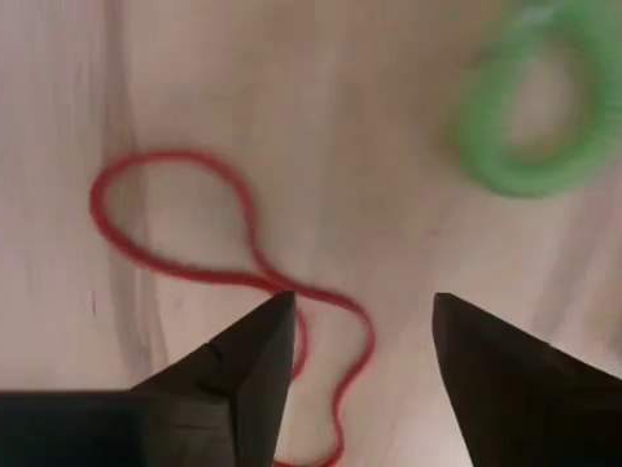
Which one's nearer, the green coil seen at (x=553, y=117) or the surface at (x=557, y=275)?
The green coil seen at (x=553, y=117)
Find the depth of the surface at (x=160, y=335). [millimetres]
124 millimetres
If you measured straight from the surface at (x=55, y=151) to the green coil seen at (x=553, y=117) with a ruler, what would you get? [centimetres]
12.1 centimetres
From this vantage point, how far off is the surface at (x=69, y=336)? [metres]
0.120 metres
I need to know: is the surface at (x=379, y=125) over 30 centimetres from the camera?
No
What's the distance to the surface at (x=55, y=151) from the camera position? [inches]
3.8 inches
